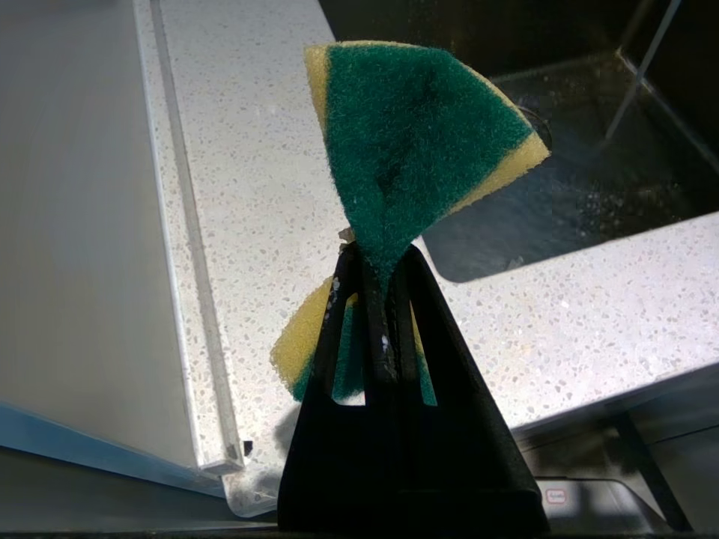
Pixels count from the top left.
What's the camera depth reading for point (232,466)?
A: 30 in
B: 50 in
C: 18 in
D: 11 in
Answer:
D
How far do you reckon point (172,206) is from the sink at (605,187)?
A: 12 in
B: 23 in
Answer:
B
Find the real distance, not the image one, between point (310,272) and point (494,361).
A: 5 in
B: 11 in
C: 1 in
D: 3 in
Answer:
A
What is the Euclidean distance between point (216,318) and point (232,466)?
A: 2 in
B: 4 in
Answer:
B
